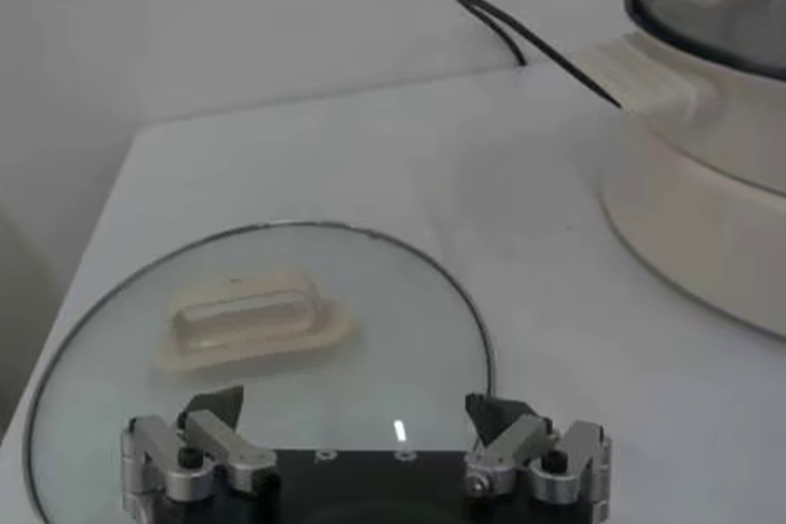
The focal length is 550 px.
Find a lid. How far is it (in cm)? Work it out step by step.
Location: (308, 311)
Edges: (24, 462), (465, 295)
Size in the image = √((465 − 24)² + (462 − 295)²) = 472 px
Real size ≈ 26.9 cm
Distance from the camera = focal length × real size / size in the image = 550 × 26.9 / 472 = 31.3 cm
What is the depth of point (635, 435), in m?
0.268
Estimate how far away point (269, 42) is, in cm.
57.5
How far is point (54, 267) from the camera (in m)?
0.711
